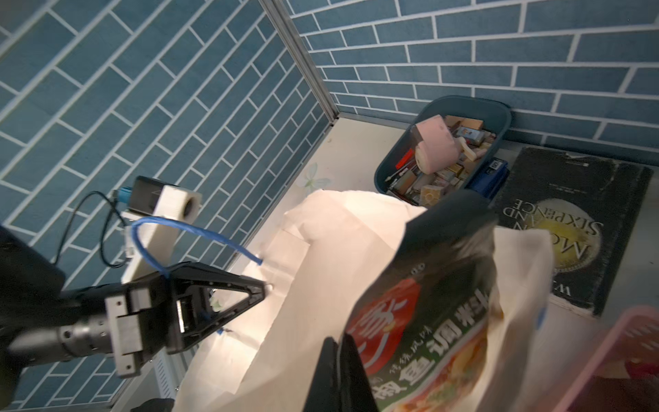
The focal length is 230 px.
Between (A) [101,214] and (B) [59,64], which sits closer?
(B) [59,64]

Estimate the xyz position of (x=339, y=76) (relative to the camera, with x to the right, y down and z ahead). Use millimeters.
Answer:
(20, -351, 636)

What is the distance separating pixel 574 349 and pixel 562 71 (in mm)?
356

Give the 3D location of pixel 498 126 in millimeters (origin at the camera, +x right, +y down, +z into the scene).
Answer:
(300, -147, 418)

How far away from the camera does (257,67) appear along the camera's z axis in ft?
1.899

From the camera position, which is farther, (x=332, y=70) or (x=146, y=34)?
(x=332, y=70)

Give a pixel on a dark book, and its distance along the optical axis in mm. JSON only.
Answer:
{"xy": [570, 220], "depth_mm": 328}

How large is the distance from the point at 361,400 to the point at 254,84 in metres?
0.666

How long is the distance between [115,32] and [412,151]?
575 mm

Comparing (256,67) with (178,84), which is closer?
(178,84)

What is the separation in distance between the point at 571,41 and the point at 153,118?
0.708 meters

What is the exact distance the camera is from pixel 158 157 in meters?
0.505

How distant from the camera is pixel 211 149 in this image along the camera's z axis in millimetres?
571

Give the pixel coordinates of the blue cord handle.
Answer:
(185, 227)

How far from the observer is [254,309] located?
23.4cm

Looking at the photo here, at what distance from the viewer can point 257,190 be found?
27.48 inches

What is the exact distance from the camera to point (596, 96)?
1.084ft

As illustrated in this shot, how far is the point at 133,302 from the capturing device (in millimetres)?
176

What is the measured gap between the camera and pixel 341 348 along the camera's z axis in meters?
0.083
